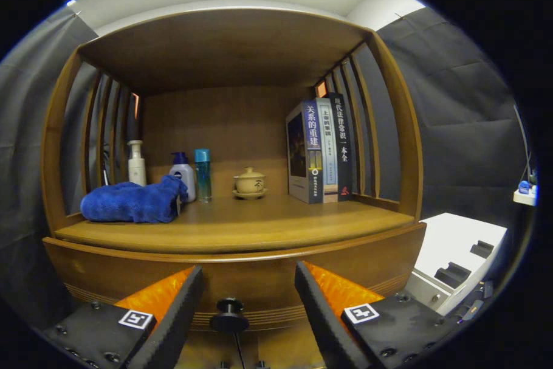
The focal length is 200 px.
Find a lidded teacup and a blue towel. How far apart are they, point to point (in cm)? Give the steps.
Lidded teacup: pixel (250, 182), depth ≈ 47.0 cm
Blue towel: pixel (133, 202), depth ≈ 26.5 cm
Gap in the image plane ≈ 18.2 cm
Depth gap = 47.0 − 26.5 = 20.5 cm
Straight-line distance = √(gap in the image plane² + depth gap²) = √(18.2² + 20.5²) = 27.4 cm
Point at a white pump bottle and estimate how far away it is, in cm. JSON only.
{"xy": [136, 162], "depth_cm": 44.6}
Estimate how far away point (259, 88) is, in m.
0.53
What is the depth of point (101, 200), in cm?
25.6
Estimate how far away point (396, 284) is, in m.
0.21
